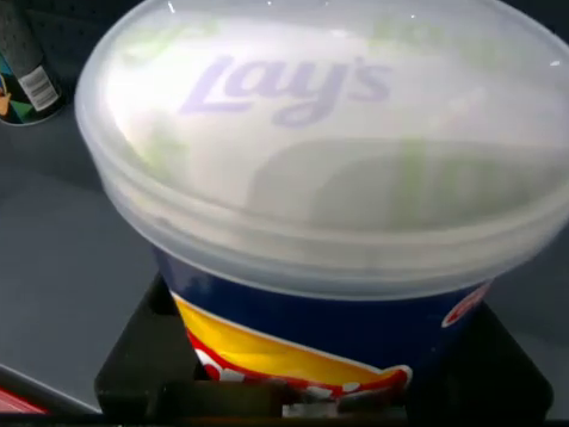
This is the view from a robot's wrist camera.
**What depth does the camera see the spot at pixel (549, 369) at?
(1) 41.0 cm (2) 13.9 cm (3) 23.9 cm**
3

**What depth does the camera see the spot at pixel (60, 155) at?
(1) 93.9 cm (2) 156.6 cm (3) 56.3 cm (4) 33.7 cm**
4

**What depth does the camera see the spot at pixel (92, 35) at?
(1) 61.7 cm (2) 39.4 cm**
2

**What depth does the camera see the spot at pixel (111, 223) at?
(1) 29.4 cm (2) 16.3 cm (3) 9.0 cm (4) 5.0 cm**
1

